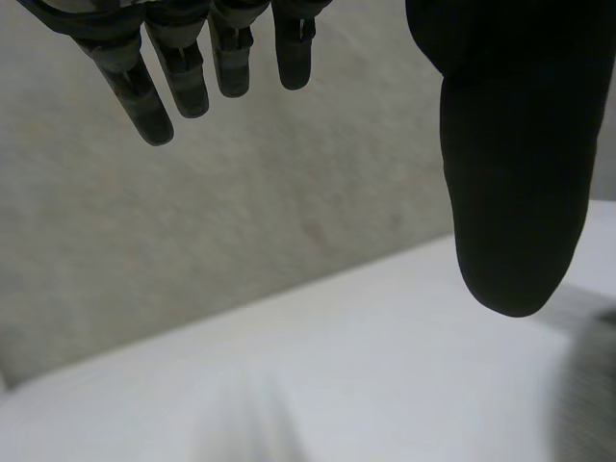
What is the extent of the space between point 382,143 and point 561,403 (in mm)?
544

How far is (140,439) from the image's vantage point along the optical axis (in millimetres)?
433

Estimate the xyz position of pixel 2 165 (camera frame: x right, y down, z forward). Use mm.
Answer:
(-491, -111, 599)

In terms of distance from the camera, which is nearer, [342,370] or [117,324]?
[342,370]

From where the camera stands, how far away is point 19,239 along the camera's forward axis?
0.622 metres

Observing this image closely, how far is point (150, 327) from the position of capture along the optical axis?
703 mm

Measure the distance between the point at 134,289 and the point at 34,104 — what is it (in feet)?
1.121

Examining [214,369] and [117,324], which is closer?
[214,369]

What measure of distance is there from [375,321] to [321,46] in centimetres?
50.9

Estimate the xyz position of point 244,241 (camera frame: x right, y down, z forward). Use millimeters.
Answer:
(-123, 13, 725)

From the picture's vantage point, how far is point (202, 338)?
0.652 meters

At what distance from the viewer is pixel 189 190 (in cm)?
68.3

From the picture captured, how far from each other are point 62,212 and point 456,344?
2.142ft

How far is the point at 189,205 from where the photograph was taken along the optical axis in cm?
68.7

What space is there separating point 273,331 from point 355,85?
1.604 ft

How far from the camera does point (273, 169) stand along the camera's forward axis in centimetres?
72.0

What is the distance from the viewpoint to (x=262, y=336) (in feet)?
1.997

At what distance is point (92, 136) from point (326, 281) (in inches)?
19.44

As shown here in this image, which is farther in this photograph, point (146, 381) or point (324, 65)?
point (324, 65)

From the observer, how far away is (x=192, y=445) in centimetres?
40.7

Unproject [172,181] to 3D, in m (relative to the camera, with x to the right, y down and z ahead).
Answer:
(-0.243, -0.094, 0.673)
